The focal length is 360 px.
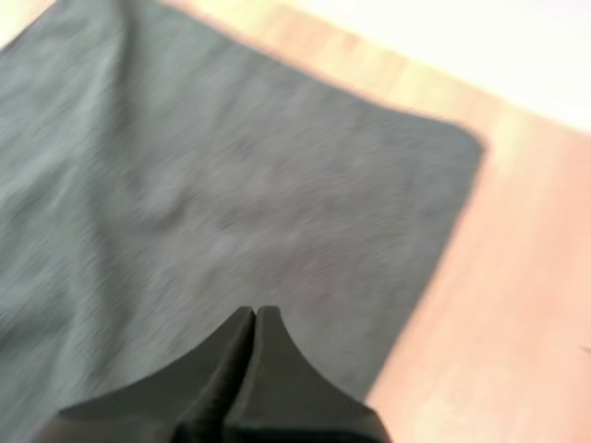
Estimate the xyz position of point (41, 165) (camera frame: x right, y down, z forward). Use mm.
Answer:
(-184, -42, 252)

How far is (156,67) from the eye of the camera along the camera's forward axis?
0.279m

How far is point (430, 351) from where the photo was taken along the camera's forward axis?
0.216m

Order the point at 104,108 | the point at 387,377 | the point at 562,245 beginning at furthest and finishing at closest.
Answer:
the point at 104,108 → the point at 562,245 → the point at 387,377

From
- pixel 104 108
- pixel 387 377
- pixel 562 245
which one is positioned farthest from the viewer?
pixel 104 108

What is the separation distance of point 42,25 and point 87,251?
205 mm

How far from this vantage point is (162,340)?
0.217 metres

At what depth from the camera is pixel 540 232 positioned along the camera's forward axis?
240mm

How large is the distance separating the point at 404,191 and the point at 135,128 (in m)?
0.199

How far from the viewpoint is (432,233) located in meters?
0.239

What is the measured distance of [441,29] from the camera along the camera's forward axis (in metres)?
0.255

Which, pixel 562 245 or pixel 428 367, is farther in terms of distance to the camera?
pixel 562 245

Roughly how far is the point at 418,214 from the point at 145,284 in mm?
185

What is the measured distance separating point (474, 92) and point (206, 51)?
0.214 m

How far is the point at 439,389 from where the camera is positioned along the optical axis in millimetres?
209

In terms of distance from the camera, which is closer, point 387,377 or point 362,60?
point 387,377

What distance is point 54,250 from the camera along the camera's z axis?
233mm

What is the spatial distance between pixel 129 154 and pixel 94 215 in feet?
0.162

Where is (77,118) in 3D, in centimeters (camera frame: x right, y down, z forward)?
(-16.6, -7.9, 26.4)

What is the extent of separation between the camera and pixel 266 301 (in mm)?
225

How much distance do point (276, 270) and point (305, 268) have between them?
19mm

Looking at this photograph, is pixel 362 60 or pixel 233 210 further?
pixel 362 60

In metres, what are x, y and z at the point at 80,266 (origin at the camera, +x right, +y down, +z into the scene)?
(-0.142, 0.027, 0.230)
